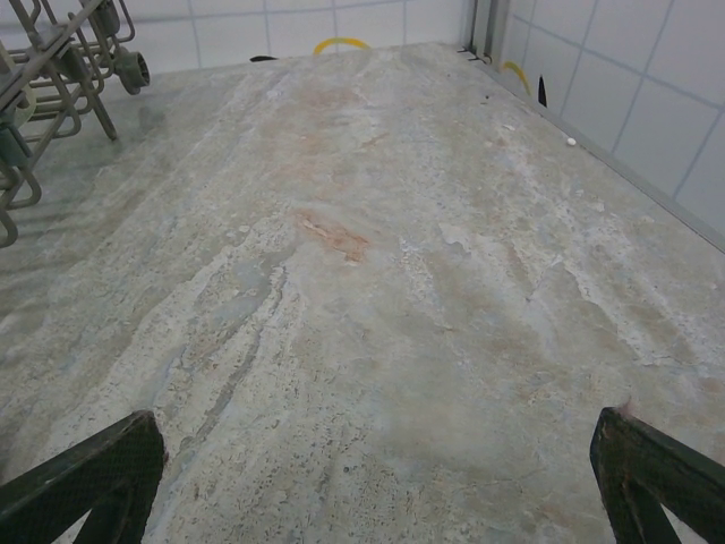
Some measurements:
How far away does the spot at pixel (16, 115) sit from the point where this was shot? 7 inches
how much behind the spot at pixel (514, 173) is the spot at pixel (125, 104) 4 inches
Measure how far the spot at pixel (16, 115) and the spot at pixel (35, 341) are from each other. 4 inches
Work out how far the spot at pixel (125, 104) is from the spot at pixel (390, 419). 14 inches
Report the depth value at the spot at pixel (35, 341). 7 inches
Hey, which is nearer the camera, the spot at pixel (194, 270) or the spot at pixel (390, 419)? the spot at pixel (390, 419)
